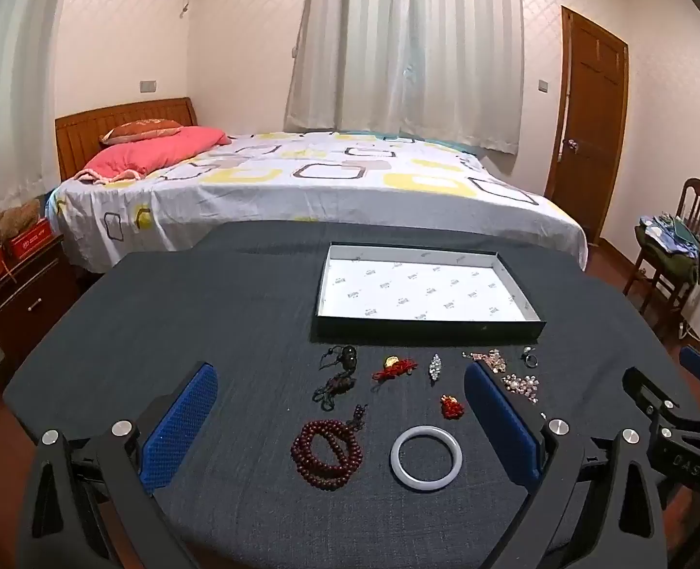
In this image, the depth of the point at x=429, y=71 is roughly 1570 millimeters.
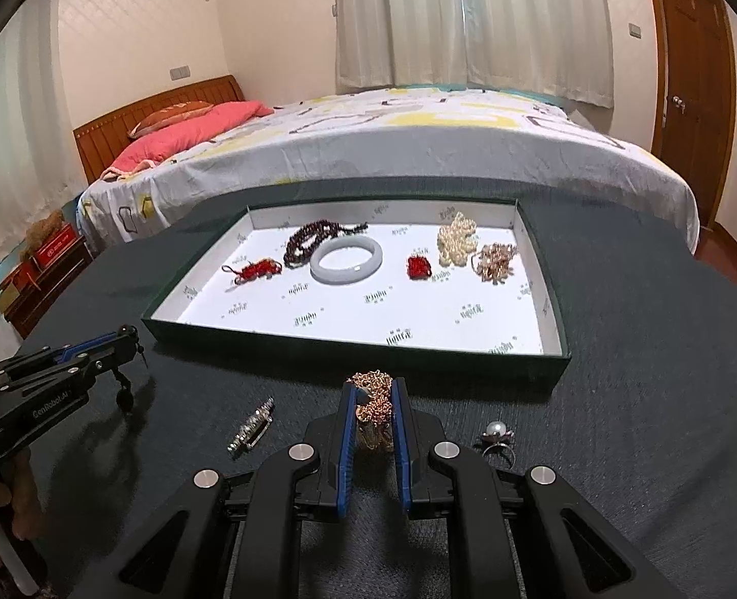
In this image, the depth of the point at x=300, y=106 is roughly 1503 millimeters.
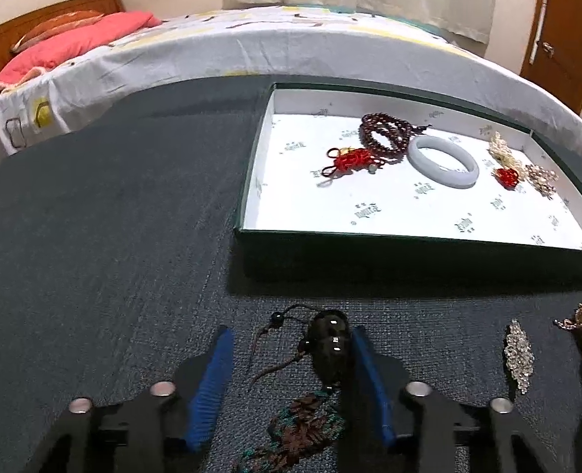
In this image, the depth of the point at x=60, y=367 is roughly 104 millimeters.
